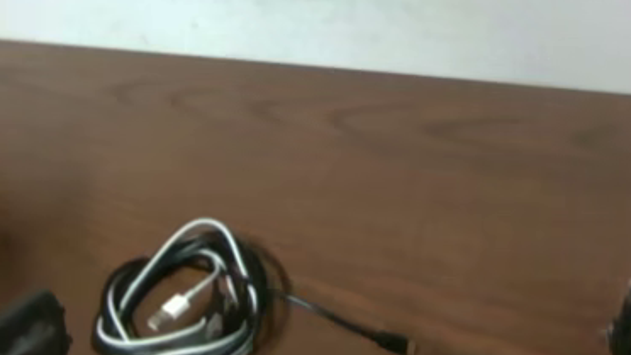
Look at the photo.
For the surface at column 582, row 206 versus the surface at column 136, row 95, closer to the camera is the surface at column 582, row 206.
Of the surface at column 333, row 70 and the surface at column 51, row 208, the shallower in depth is the surface at column 51, row 208.
The distance from the surface at column 190, row 68 to the surface at column 377, row 67 is twenty-four centimetres.
From where the picture was taken, the surface at column 190, row 68 is about sixty-nine centimetres away.
